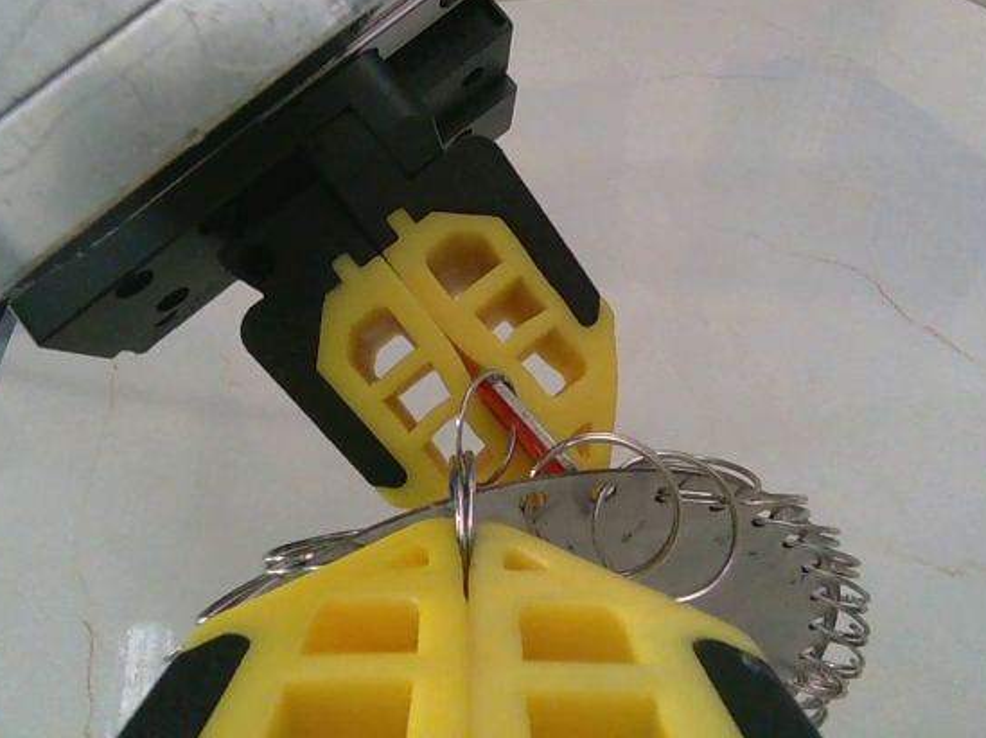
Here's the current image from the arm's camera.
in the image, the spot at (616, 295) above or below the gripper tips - above
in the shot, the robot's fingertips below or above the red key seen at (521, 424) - below
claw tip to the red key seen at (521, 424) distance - 35mm
